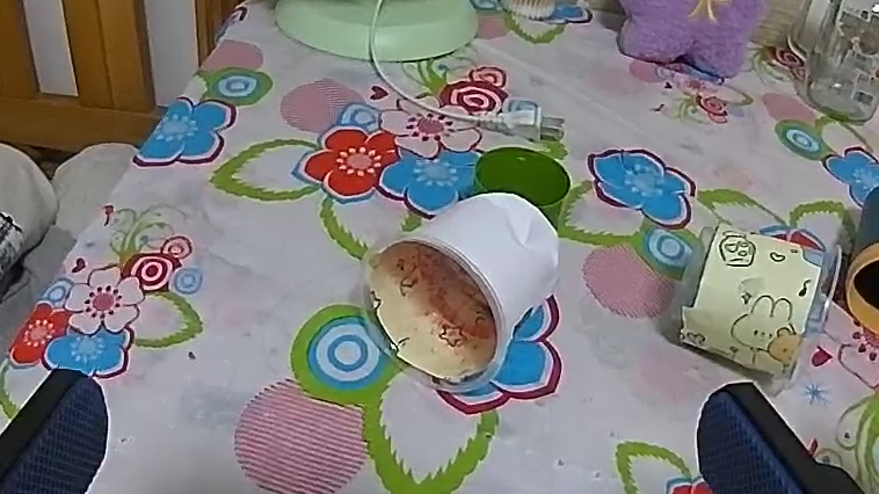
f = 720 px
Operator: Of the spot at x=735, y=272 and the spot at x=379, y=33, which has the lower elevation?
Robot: The one that's lower is the spot at x=379, y=33.
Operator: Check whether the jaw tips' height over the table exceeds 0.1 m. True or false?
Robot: True.
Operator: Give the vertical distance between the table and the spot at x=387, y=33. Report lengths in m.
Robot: Measured up from the table, the spot at x=387, y=33 is at 0.017 m.
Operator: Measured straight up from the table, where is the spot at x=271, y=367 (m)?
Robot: Relative to the table, the height of the spot at x=271, y=367 is 0.000 m.
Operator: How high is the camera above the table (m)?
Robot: The camera is 0.267 m above the table.
